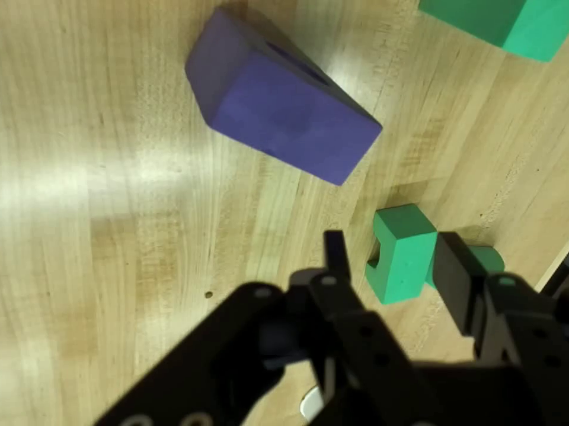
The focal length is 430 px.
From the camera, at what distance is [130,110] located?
240 mm

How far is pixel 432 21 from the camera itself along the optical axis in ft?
0.85

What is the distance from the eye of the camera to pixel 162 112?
246 mm

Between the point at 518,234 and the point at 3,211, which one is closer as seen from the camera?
the point at 3,211

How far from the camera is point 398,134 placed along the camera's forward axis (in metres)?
0.30

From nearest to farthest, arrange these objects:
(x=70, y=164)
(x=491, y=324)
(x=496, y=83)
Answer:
(x=491, y=324) → (x=70, y=164) → (x=496, y=83)

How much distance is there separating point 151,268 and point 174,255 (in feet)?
0.06

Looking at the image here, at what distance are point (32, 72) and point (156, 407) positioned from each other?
19.6cm

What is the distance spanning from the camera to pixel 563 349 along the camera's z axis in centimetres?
8.7

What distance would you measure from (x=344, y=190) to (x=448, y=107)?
3.73 inches

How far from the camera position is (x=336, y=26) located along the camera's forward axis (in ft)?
0.80

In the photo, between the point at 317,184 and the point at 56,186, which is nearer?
the point at 56,186

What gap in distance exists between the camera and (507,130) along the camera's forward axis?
333 millimetres

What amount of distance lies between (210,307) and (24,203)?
15.1 centimetres

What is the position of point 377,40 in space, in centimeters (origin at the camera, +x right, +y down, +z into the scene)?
(5.6, -10.3, 25.7)

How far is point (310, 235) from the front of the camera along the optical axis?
0.34 meters

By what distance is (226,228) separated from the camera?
30.7 centimetres

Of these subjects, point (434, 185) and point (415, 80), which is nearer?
point (415, 80)

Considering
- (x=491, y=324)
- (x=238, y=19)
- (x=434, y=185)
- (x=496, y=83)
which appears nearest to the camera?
(x=491, y=324)

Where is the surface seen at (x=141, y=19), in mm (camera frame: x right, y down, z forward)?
(-69, -94, 217)

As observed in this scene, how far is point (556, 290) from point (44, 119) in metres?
3.07

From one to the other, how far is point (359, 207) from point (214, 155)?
0.12m

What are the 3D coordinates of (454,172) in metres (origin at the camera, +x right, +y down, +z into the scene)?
(0.137, -0.033, 0.343)
